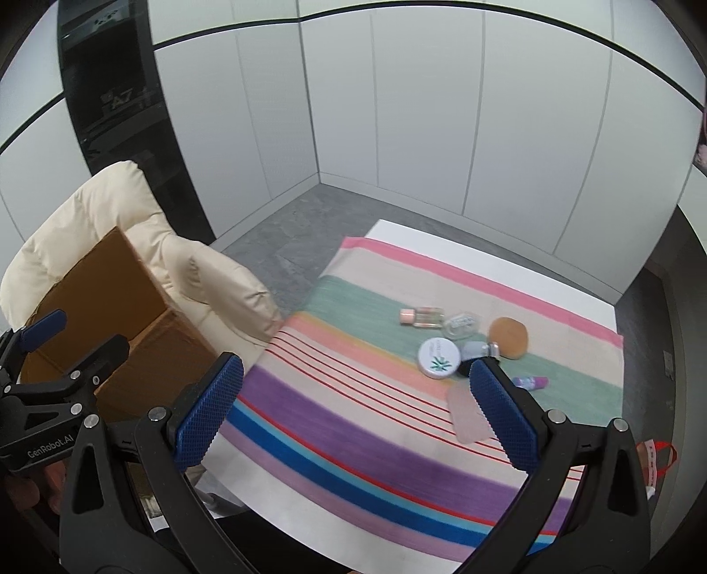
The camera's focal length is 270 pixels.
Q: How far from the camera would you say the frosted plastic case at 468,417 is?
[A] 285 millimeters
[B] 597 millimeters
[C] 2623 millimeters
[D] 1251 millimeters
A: A
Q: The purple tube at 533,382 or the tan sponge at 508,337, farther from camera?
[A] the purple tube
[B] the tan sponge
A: B
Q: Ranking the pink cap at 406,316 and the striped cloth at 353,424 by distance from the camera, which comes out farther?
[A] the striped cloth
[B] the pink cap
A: B
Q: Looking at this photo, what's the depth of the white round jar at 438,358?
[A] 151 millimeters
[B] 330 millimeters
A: B
